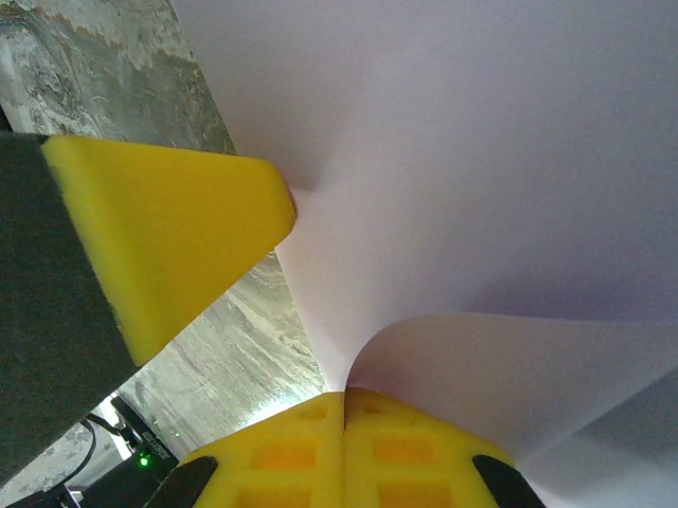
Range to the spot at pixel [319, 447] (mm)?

approximately 67 millimetres

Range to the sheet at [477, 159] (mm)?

approximately 62 millimetres

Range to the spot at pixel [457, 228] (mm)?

approximately 69 millimetres

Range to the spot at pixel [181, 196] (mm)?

approximately 67 millimetres

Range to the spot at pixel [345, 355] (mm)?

approximately 108 millimetres

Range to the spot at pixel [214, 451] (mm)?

approximately 66 millimetres

